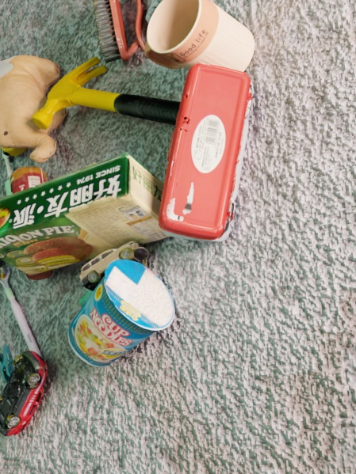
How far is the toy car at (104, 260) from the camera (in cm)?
89.9
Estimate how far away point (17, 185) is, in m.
1.048
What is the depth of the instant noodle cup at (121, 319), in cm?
86.6
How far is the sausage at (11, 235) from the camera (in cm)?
114.9
